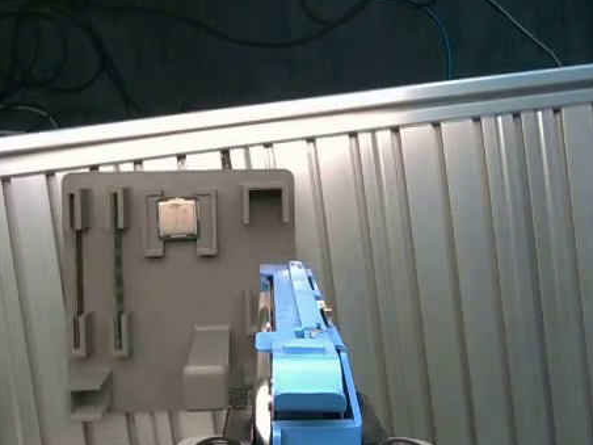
The distance between the lens and pixel [369, 382] is 49.5 cm.
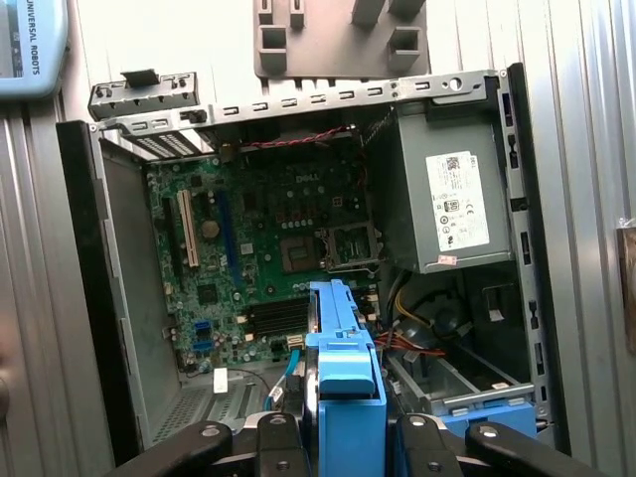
The distance between the lens and the motherboard at pixel [248, 248] is 45.1 cm.
